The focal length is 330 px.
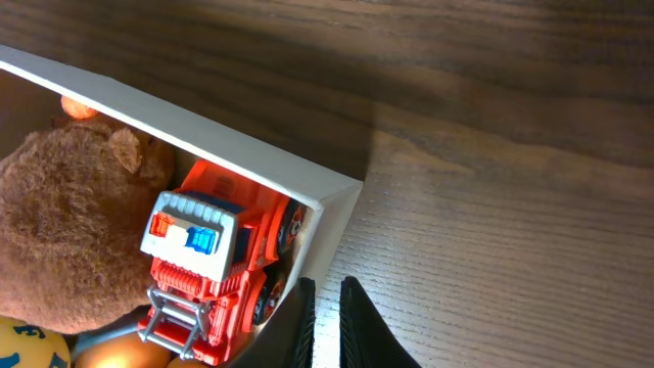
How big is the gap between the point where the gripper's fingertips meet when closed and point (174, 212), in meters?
0.081

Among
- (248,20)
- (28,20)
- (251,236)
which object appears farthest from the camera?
(28,20)

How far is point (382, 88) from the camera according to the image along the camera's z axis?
0.184m

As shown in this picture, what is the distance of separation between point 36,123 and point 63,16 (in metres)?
0.078

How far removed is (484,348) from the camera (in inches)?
6.99

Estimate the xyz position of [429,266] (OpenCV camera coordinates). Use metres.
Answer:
(0.058, 0.046, 0.182)

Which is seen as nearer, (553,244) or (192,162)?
(553,244)

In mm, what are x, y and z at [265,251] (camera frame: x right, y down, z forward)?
(-29, 35, 165)

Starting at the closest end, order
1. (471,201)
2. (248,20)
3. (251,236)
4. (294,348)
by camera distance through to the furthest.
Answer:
1. (294,348)
2. (251,236)
3. (471,201)
4. (248,20)

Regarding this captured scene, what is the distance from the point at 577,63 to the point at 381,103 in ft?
0.319

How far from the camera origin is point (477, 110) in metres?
0.173

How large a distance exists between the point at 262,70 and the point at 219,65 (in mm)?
29

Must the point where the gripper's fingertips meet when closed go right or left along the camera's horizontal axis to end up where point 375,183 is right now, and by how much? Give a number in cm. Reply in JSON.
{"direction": "right", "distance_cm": 2.9}

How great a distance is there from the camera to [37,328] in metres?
0.156

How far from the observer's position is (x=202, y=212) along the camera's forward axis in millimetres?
140

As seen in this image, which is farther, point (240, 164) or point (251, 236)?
point (251, 236)

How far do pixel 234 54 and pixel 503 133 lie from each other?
0.160 m

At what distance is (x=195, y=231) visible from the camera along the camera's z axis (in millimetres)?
135

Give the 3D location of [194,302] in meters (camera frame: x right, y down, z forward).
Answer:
(-0.057, 0.053, 0.146)

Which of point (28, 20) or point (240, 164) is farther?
point (28, 20)

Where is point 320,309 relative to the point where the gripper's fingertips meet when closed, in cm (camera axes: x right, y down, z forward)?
(-0.2, 4.1, 10.2)

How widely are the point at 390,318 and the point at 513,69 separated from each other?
5.87 inches

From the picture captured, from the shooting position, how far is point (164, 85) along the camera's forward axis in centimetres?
21.4

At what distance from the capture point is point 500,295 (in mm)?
175

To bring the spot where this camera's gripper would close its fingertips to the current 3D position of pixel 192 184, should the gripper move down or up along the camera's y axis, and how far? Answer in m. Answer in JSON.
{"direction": "up", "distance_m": 0.034}

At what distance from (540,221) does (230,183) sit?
6.27 inches

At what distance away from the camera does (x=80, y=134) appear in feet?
0.518
